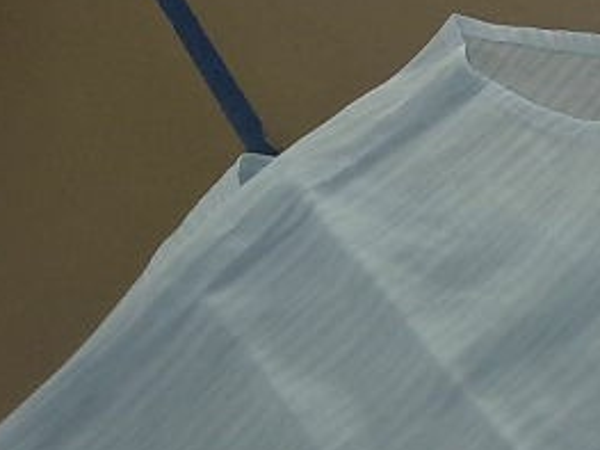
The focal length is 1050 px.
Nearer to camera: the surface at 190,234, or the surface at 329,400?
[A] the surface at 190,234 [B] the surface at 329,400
B

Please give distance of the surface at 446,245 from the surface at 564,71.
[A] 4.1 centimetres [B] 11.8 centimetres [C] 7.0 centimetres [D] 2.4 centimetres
C

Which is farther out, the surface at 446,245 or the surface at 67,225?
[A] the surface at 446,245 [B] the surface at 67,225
B

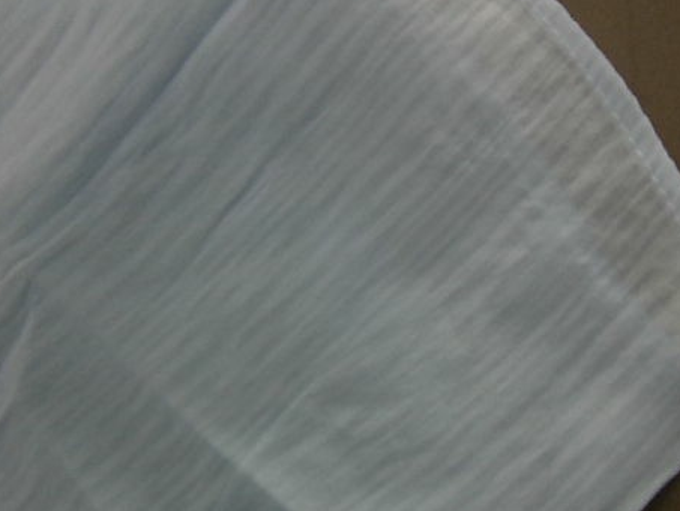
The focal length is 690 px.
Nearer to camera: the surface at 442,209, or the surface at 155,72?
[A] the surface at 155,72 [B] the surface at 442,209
B

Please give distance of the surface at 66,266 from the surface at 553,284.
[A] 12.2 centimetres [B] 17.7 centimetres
A

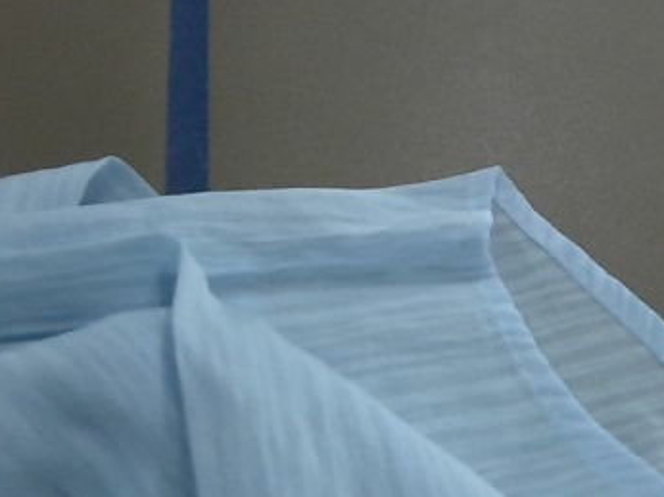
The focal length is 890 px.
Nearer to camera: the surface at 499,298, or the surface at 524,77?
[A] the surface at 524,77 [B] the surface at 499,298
B

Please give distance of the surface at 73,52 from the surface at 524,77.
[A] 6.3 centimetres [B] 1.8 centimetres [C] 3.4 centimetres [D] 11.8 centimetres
D

